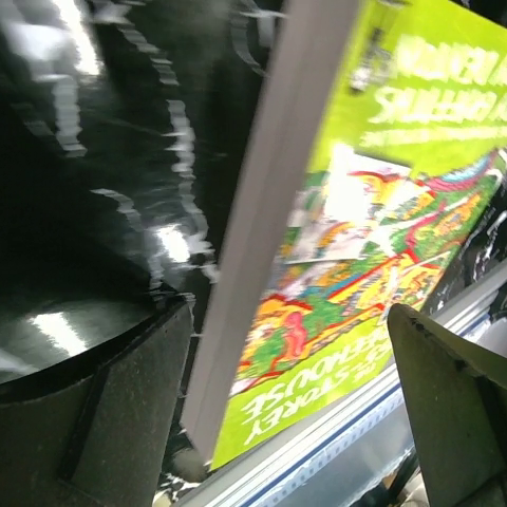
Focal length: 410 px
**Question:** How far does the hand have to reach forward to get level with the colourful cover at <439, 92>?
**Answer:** 3.6 cm.

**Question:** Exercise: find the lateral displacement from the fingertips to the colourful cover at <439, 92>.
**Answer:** Right 4.5 cm.

